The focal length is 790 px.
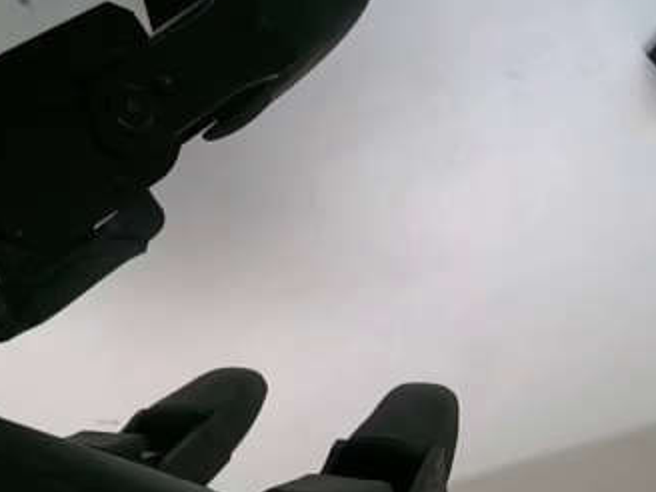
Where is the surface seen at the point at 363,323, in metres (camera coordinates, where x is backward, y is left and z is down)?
(-0.412, -0.018, 0.040)

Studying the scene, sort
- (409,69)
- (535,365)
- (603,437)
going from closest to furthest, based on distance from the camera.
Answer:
(409,69) → (535,365) → (603,437)

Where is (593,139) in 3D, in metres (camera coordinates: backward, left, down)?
(-0.348, -0.110, -0.044)

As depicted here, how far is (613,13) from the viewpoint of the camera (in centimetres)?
29.4

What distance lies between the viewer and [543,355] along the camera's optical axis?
516mm

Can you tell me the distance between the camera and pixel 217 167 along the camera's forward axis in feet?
0.946

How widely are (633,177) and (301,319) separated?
0.550 feet

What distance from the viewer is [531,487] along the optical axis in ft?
2.505

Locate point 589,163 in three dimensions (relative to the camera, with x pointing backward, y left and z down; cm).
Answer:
(-36.1, -11.3, -3.5)

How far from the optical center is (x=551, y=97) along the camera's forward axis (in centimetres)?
31.7

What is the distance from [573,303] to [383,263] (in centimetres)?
15.2

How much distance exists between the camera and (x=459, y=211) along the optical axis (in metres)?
0.359

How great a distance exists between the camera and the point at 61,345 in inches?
13.30

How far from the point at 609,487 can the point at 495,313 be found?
1.636 feet

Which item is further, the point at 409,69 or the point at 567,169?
the point at 567,169

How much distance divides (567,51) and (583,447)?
495 mm

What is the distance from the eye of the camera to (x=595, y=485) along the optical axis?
2.698 ft

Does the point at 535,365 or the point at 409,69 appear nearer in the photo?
the point at 409,69

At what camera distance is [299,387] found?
447 millimetres

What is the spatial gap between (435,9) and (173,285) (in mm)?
152

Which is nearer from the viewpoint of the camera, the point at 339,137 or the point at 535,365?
the point at 339,137

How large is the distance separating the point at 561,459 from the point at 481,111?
0.495 metres

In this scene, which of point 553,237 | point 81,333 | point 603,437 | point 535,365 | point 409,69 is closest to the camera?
point 409,69
